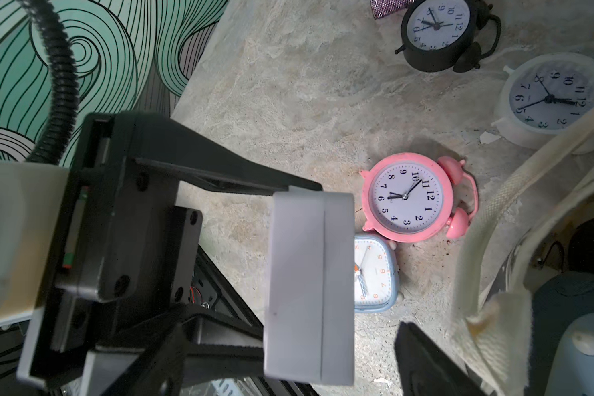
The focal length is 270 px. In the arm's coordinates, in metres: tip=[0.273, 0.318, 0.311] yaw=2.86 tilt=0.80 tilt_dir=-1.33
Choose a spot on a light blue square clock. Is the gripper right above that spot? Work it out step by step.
Light blue square clock: at (375, 272)
Going straight down, the gripper lands at: (286, 338)
Error right in the image ≈ -0.019 m, after correcting for the viewing angle (in raw pixels, the point is right of the landing spot)
Error up in the image ≈ -0.001 m
Image right, in the arm's axes = (cos(yaw), sin(yaw)) = (cos(2.86), sin(2.86)) = (-0.961, 0.278)
Image up, in the arm's axes = (-sin(yaw), cos(yaw)) = (-0.278, -0.961)
Move = error right × image right + error up × image up = -0.019 × (-0.961, 0.278) + (-0.001) × (-0.278, -0.961) = (0.019, -0.004) m
Target = tip + move = (0.273, 0.318) + (0.019, -0.004) = (0.292, 0.314) m
Distance to move = √(0.019² + (-0.004)²) = 0.019 m
Lined up (within 0.02 m)? 0.019 < 0.02, so yes
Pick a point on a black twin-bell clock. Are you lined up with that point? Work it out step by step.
Black twin-bell clock: at (435, 28)
Going straight down, the gripper lands at: (286, 338)
Error right in the image ≈ 0.077 m
Error up in the image ≈ 0.287 m
Image right, in the arm's axes = (cos(yaw), sin(yaw)) = (cos(2.86), sin(2.86)) = (-0.961, 0.278)
Image up, in the arm's axes = (-sin(yaw), cos(yaw)) = (-0.278, -0.961)
Move = error right × image right + error up × image up = 0.077 × (-0.961, 0.278) + 0.287 × (-0.278, -0.961) = (-0.154, -0.254) m
Target = tip + move = (0.273, 0.318) + (-0.154, -0.254) = (0.119, 0.064) m
Distance to move = √((-0.154)² + (-0.254)²) = 0.297 m
Lined up (within 0.02 m)? 0.297 ≥ 0.02, so no
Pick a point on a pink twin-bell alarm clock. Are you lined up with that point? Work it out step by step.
Pink twin-bell alarm clock: at (409, 196)
Going straight down, the gripper lands at: (286, 338)
Error right in the image ≈ 0.030 m
Error up in the image ≈ 0.088 m
Image right, in the arm's axes = (cos(yaw), sin(yaw)) = (cos(2.86), sin(2.86)) = (-0.961, 0.278)
Image up, in the arm's axes = (-sin(yaw), cos(yaw)) = (-0.278, -0.961)
Move = error right × image right + error up × image up = 0.030 × (-0.961, 0.278) + 0.088 × (-0.278, -0.961) = (-0.053, -0.076) m
Target = tip + move = (0.273, 0.318) + (-0.053, -0.076) = (0.220, 0.242) m
Distance to move = √((-0.053)² + (-0.076)²) = 0.093 m
Lined up (within 0.02 m)? 0.093 ≥ 0.02, so no
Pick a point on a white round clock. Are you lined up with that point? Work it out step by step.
White round clock: at (551, 100)
Going straight down, the gripper lands at: (286, 338)
Error right in the image ≈ 0.174 m
Error up in the image ≈ 0.170 m
Image right, in the arm's axes = (cos(yaw), sin(yaw)) = (cos(2.86), sin(2.86)) = (-0.961, 0.278)
Image up, in the arm's axes = (-sin(yaw), cos(yaw)) = (-0.278, -0.961)
Move = error right × image right + error up × image up = 0.174 × (-0.961, 0.278) + 0.170 × (-0.278, -0.961) = (-0.214, -0.115) m
Target = tip + move = (0.273, 0.318) + (-0.214, -0.115) = (0.059, 0.203) m
Distance to move = √((-0.214)² + (-0.115)²) = 0.243 m
Lined up (within 0.02 m)? 0.243 ≥ 0.02, so no
